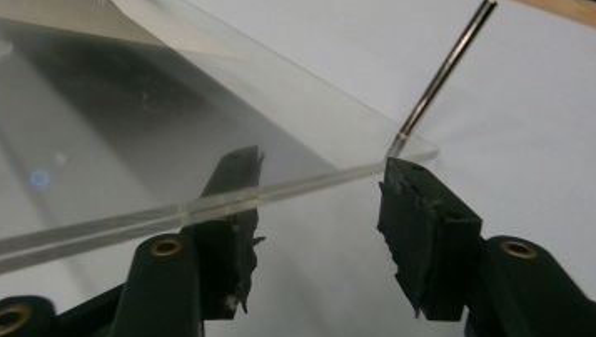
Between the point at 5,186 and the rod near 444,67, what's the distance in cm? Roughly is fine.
Just about 21 cm.
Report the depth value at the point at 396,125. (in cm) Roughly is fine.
The point at 396,125 sits about 19 cm away.
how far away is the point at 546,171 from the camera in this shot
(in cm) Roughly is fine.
Roughly 18 cm from the viewpoint.
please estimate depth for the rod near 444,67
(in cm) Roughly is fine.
Its depth is about 16 cm.
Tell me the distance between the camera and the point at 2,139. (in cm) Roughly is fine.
18 cm from the camera.
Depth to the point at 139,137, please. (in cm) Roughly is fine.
I'd say 19 cm.
